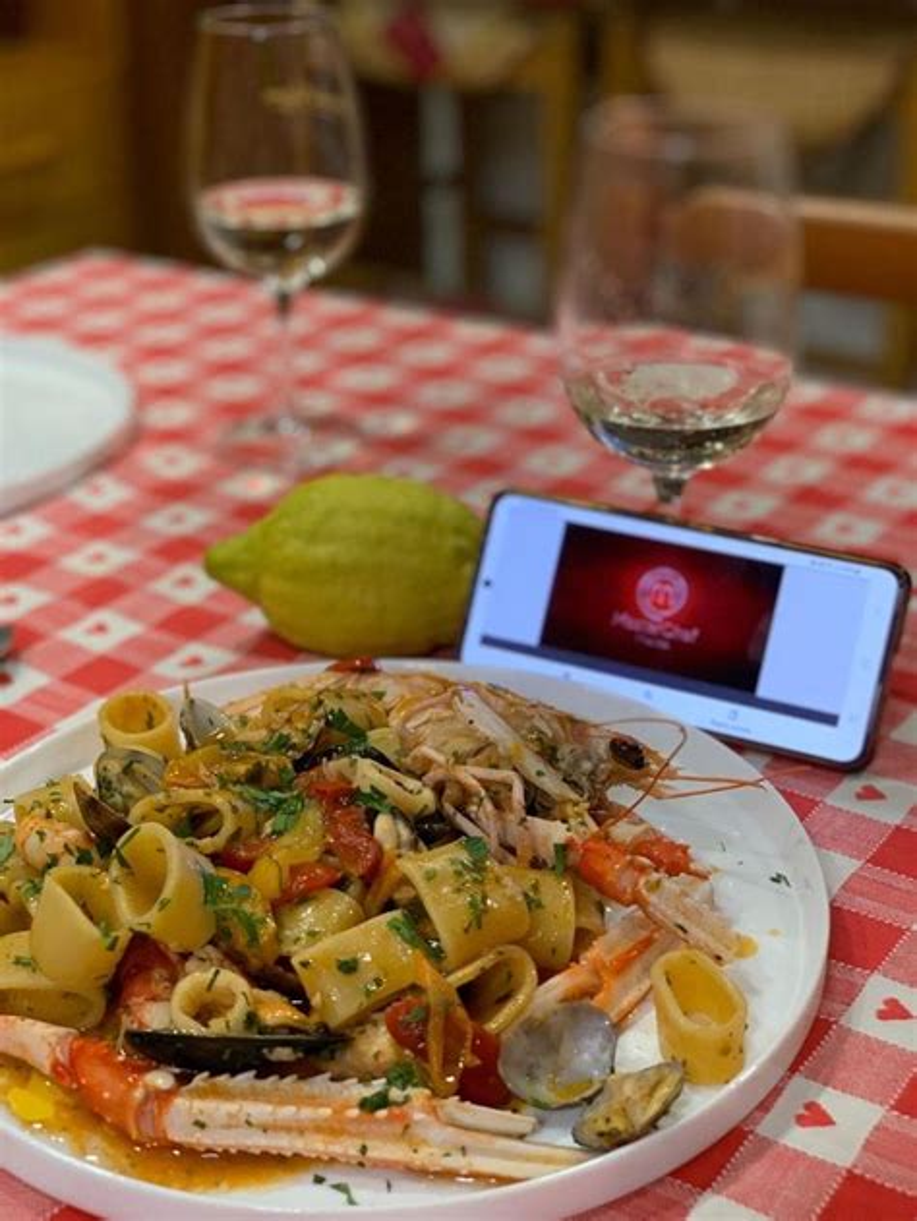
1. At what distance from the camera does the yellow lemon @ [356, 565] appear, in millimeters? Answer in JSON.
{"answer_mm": 945}
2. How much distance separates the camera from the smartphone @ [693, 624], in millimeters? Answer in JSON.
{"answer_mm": 902}
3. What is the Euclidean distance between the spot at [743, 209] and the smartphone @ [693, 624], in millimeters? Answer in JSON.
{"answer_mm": 492}
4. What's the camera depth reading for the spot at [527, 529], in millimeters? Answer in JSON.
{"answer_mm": 933}
